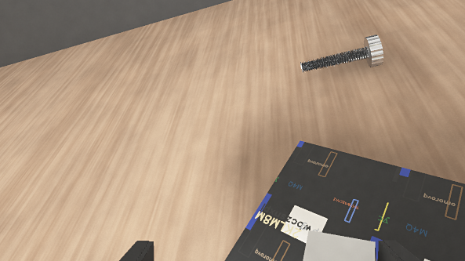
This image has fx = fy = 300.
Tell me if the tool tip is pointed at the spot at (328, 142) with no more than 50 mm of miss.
No

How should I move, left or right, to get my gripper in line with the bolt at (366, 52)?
Right

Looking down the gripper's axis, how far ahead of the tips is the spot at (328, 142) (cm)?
11 cm

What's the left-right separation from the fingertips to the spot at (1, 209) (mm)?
Left 248 mm

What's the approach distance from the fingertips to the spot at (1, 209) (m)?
0.17 m

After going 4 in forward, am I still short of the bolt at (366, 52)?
Yes

